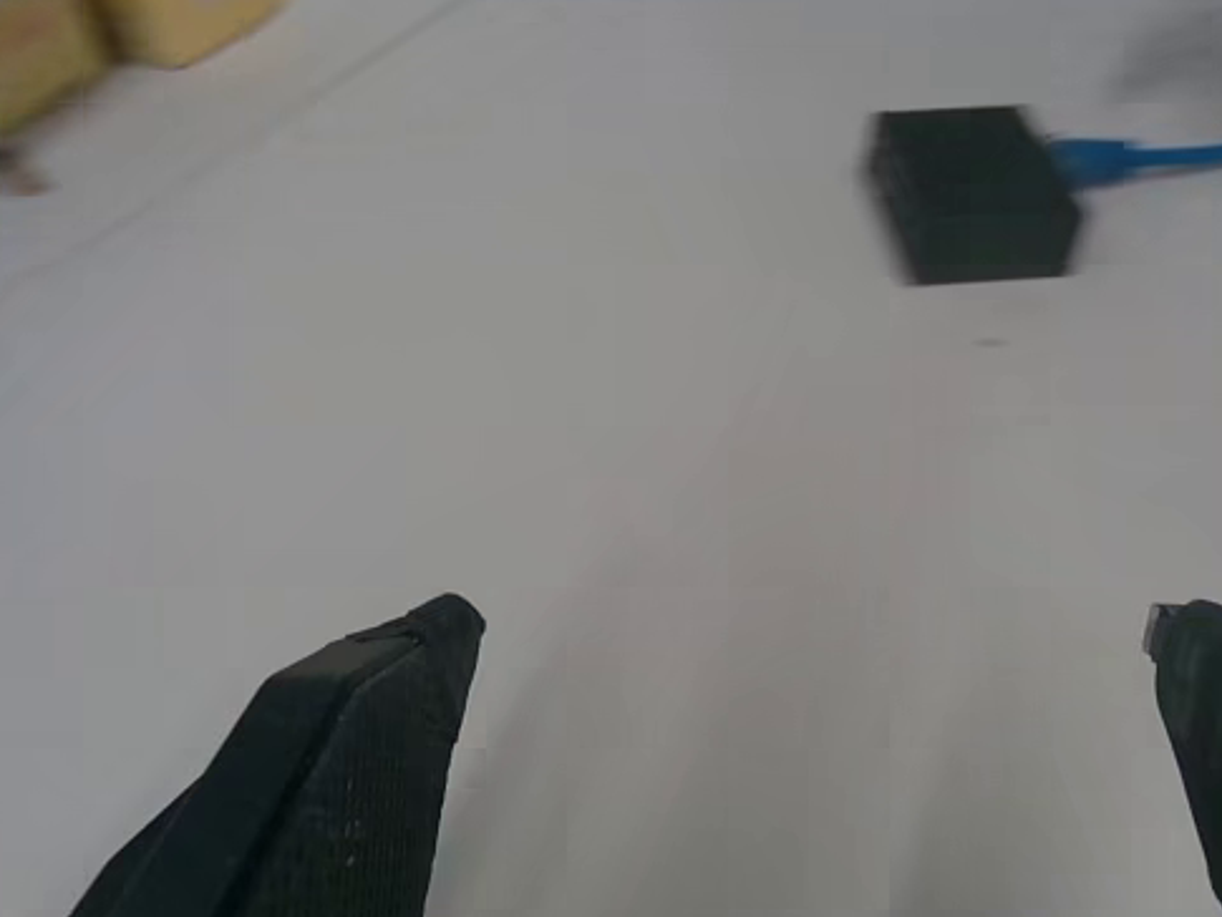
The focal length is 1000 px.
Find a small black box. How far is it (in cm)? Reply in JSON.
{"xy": [976, 200], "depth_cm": 24.7}
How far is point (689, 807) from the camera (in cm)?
15.5
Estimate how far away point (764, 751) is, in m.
0.162
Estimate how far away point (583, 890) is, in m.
0.142
